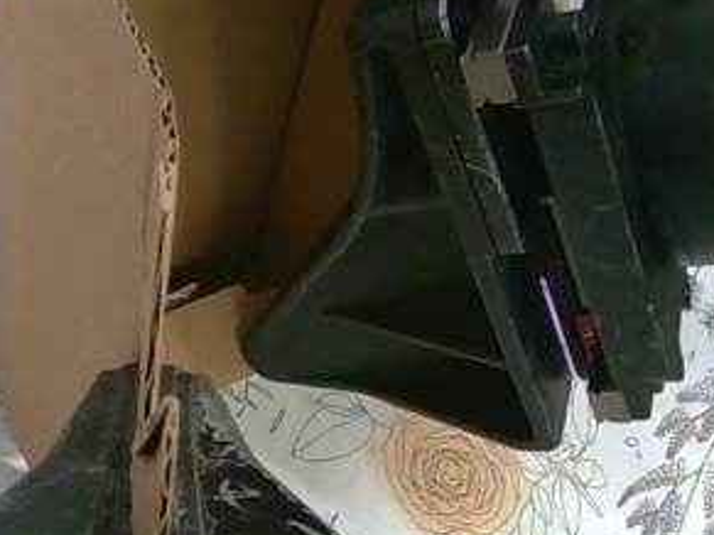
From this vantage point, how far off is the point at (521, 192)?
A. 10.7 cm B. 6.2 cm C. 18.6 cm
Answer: C
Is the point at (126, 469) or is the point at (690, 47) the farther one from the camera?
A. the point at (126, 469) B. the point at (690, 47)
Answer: B
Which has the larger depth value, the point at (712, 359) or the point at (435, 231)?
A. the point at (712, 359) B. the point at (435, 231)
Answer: A
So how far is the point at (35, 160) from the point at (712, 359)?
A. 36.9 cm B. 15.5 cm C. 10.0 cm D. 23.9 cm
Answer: D
